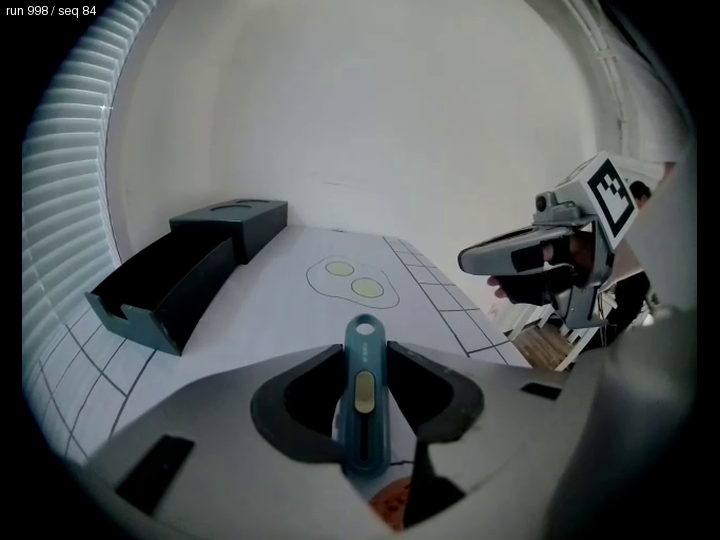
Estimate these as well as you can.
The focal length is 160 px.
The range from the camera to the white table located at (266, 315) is 14.0cm.
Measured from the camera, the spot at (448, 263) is 54.2cm away.
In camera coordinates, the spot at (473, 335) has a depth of 16.2cm.
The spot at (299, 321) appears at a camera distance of 14.6cm.
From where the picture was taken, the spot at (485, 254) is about 11.9cm away.
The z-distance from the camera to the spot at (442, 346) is 14.6cm.
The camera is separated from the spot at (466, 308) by 21.0cm.
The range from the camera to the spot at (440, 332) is 16.2cm.
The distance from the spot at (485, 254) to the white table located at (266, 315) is 21.2cm.
